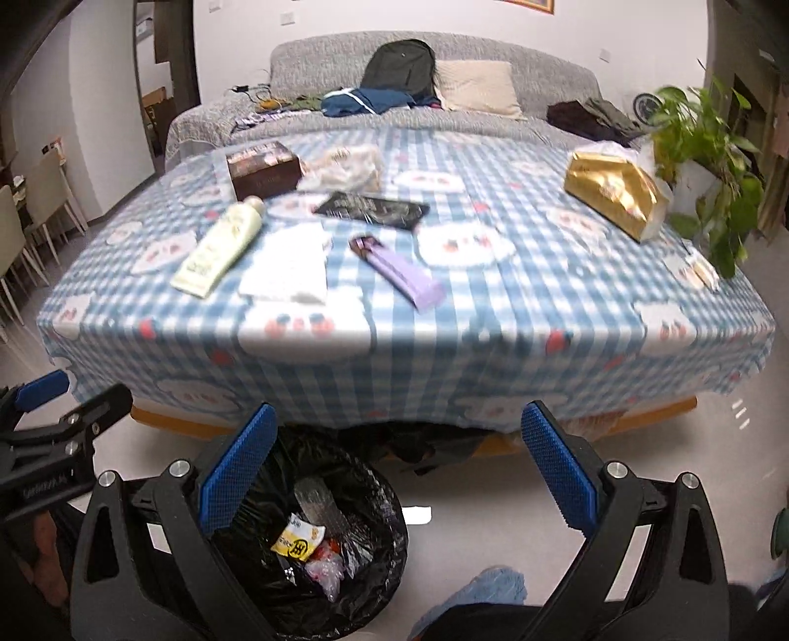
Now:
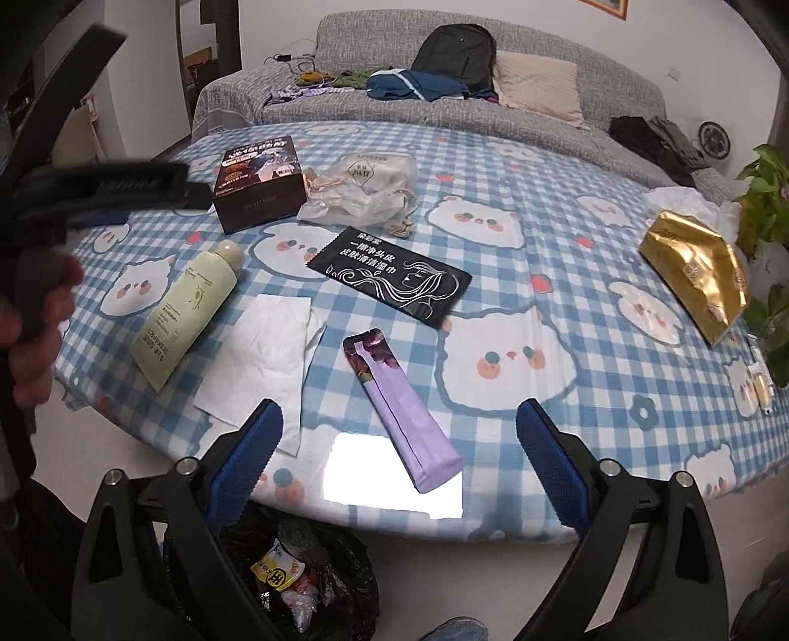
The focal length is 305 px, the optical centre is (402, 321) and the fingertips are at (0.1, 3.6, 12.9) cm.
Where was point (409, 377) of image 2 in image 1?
[397, 255]
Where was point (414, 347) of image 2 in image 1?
[397, 242]
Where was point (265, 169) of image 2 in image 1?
[269, 158]
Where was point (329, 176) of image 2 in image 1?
[316, 161]
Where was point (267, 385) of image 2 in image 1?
[299, 267]
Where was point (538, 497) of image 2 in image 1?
[506, 309]
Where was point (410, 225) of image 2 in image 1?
[381, 185]
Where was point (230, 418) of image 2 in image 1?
[271, 293]
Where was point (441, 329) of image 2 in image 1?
[413, 232]
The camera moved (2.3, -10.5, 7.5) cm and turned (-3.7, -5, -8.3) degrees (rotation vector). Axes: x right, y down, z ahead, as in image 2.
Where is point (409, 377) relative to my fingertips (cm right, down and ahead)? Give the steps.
Same point in image 1: (397, 255)
Lens distortion: small
Corrected for the turn = (397, 255) rotated by (3.7, 5, 8.3) degrees = (435, 236)
Disparity in y = 236 - 377 = -141 px
Pixels from centre = 236 - 321 = -85 px
Depth = (focal length * move down - pixels from centre * move ahead) / disparity = (305 * (-10.5) - (-85) * 7.5) / (-141) = (-3202.5 - (-637.5)) / (-141) = -2565 / (-141) = 18.2 cm
Right of the camera = (x - centre x) * depth / focal length = (409 - 402) * 18.2 / 305 = 0.4 cm
Down from the camera = (y - centre y) * depth / focal length = (377 - 321) * 18.2 / 305 = 3.3 cm
Offset = (right, down, depth) - fingertips = (0.4, 3.3, 18.2) - (0.1, 3.6, 12.9) = (0.3, -0.3, 5.3) cm
Between the fingers? no
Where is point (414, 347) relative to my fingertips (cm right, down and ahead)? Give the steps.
Same point in image 1: (397, 242)
Lens distortion: small
Corrected for the turn = (397, 242) rotated by (3.7, 5, 8.3) degrees = (437, 222)
Disparity in y = 222 - 347 = -125 px
Pixels from centre = 222 - 321 = -99 px
Depth = (focal length * move down - pixels from centre * move ahead) / disparity = (305 * (-10.5) - (-99) * 7.5) / (-125) = (-3202.5 - (-742.5)) / (-125) = -2460 / (-125) = 19.7 cm
Right of the camera = (x - centre x) * depth / focal length = (414 - 402) * 19.7 / 305 = 0.8 cm
Down from the camera = (y - centre y) * depth / focal length = (347 - 321) * 19.7 / 305 = 1.7 cm
Offset = (right, down, depth) - fingertips = (0.8, 1.7, 19.7) - (0.1, 3.6, 12.9) = (0.7, -1.9, 6.8) cm
Between the fingers? no
